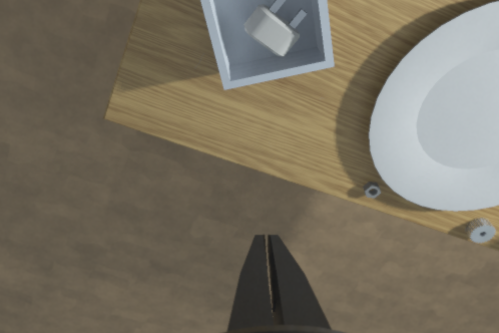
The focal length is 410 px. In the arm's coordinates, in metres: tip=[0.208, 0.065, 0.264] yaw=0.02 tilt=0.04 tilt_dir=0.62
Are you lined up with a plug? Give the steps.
Plug: at (274, 27)
Where the gripper would land: (239, 19)
Gap right in the image ≈ 0.028 m
Gap up in the image ≈ -0.001 m
Image right, in the arm's axes = (cos(yaw), sin(yaw)) = (cos(0.02), sin(0.02)) = (1.000, 0.020)
Image up, in the arm's axes = (-sin(yaw), cos(yaw)) = (-0.020, 1.000)
Move = gap right · image right + gap up · image up = 0.028 · (1.000, 0.020) + (-0.001) · (-0.020, 1.000) = (0.028, 0.000) m
Goal = tip + move = (0.208, 0.065) + (0.028, 0.000) = (0.236, 0.065) m
Distance to move = √(0.028² + 0.000²) = 0.028 m
Lined up (within 0.02 m)? 0.028 ≥ 0.02, so no
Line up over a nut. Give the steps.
Nut: at (372, 193)
Where the gripper would land: (239, 19)
Gap right in the image ≈ 0.151 m
Gap up in the image ≈ -0.201 m
Image right, in the arm's axes = (cos(yaw), sin(yaw)) = (cos(0.02), sin(0.02)) = (1.000, 0.020)
Image up, in the arm's axes = (-sin(yaw), cos(yaw)) = (-0.020, 1.000)
Move = gap right · image right + gap up · image up = 0.151 · (1.000, 0.020) + (-0.201) · (-0.020, 1.000) = (0.155, -0.198) m
Goal = tip + move = (0.208, 0.065) + (0.155, -0.198) = (0.363, -0.133) m
Distance to move = √(0.155² + (-0.198)²) = 0.251 m
Lined up to begin with (within 0.02 m)? 0.251 ≥ 0.02, so no
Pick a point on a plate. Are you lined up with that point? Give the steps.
Plate: at (450, 115)
Where the gripper would land: (239, 19)
Gap right in the image ≈ 0.214 m
Gap up in the image ≈ -0.101 m
Image right, in the arm's axes = (cos(yaw), sin(yaw)) = (cos(0.02), sin(0.02)) = (1.000, 0.020)
Image up, in the arm's axes = (-sin(yaw), cos(yaw)) = (-0.020, 1.000)
Move = gap right · image right + gap up · image up = 0.214 · (1.000, 0.020) + (-0.101) · (-0.020, 1.000) = (0.216, -0.097) m
Goal = tip + move = (0.208, 0.065) + (0.216, -0.097) = (0.424, -0.032) m
Distance to move = √(0.216² + (-0.097)²) = 0.237 m
Lined up (within 0.02 m)? 0.237 ≥ 0.02, so no
